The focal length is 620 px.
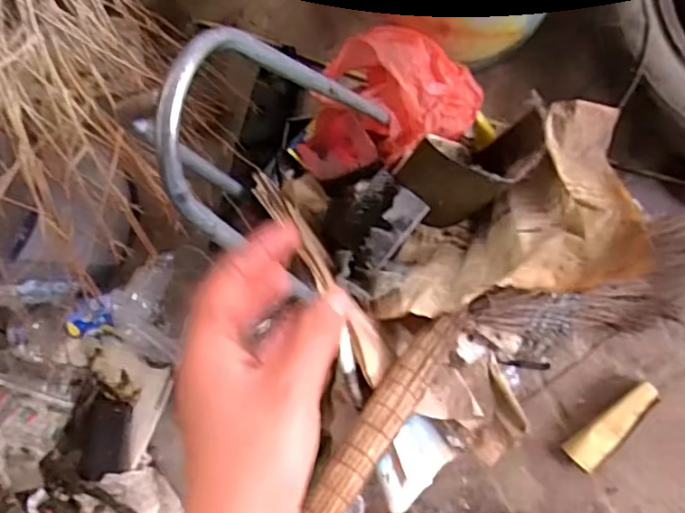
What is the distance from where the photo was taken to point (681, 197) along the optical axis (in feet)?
2.611

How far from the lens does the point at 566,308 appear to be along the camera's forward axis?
779 mm

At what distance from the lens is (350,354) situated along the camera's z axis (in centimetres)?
64.7

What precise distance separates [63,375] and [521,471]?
67.2 cm

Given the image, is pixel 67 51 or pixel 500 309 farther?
pixel 500 309

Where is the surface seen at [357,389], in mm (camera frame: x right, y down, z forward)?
(16, 140, 648)

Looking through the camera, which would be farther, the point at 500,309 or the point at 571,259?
the point at 500,309

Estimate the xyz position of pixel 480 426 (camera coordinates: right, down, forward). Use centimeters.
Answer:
(16.4, 20.2, 73.5)

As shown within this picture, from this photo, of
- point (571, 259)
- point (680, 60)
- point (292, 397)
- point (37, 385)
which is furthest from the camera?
point (37, 385)

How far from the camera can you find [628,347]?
81.0cm

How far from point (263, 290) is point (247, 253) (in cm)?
2.4

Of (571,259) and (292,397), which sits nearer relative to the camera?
(292,397)

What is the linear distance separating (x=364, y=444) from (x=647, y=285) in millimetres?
428

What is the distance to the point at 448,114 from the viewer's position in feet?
2.218

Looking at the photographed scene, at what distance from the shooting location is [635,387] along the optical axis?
2.609ft

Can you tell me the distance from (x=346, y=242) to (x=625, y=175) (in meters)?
0.390

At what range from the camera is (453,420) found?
734mm

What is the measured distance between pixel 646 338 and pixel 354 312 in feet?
1.317

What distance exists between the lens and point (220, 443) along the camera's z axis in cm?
24.1

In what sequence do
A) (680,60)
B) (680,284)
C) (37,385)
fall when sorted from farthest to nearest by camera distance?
(37,385)
(680,284)
(680,60)

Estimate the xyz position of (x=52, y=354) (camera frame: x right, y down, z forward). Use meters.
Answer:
(-0.431, 0.146, 0.921)

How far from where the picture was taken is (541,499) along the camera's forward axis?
823 mm
